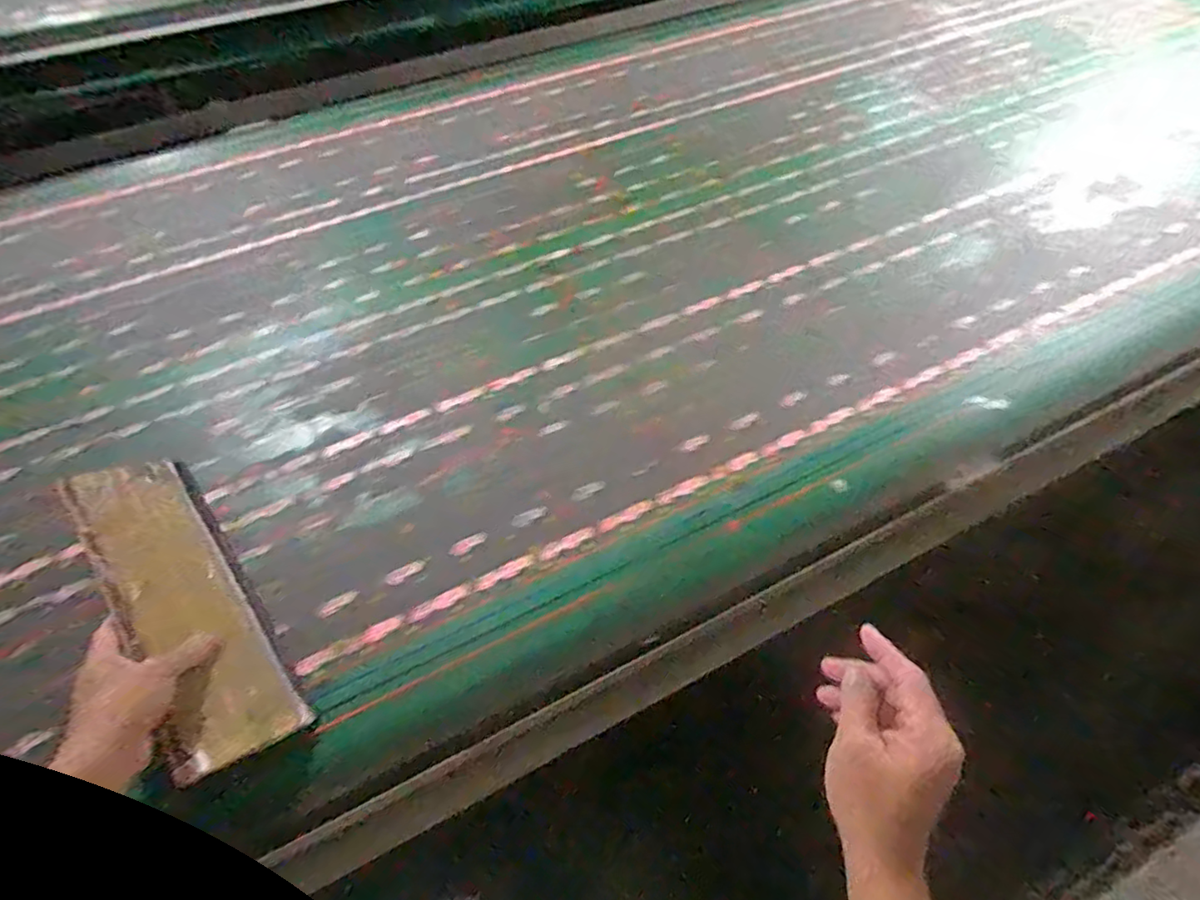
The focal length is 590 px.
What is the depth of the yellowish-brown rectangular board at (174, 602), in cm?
63.4
